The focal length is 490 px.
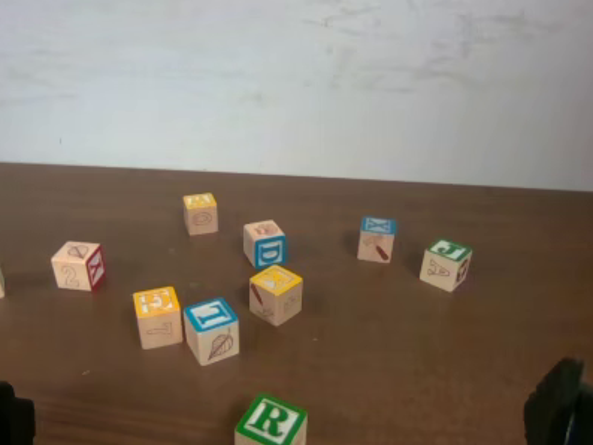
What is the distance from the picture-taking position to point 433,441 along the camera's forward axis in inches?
11.38

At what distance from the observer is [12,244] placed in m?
0.46

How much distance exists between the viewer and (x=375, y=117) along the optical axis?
0.59 meters

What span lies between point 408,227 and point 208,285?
8.91 inches

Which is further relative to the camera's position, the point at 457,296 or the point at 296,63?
the point at 296,63

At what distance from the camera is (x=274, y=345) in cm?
35.2

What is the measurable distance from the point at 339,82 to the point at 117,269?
1.083 feet

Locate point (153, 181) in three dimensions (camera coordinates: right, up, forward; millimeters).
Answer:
(-182, 52, 601)

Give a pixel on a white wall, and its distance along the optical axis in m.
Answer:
(262, 57), 0.565 m

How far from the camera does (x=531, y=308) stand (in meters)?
0.41

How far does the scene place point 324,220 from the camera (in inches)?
20.85

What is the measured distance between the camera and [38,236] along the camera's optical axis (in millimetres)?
472

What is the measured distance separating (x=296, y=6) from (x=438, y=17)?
0.15 m

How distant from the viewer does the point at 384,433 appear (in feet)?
0.95

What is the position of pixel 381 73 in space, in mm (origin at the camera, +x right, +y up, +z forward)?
(96, 170, 570)

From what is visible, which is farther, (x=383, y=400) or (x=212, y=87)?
(x=212, y=87)

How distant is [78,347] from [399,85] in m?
0.44
